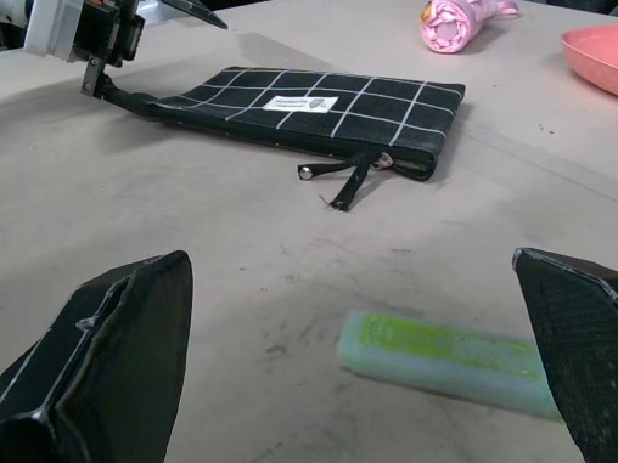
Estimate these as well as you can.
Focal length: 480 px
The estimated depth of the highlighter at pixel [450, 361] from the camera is 17.3cm.
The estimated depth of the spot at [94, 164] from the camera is 32.6cm.
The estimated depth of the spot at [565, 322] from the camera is 8.3cm.
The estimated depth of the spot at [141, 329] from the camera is 7.1cm.
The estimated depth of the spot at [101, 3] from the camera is 31.5cm.
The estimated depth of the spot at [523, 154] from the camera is 31.3cm.
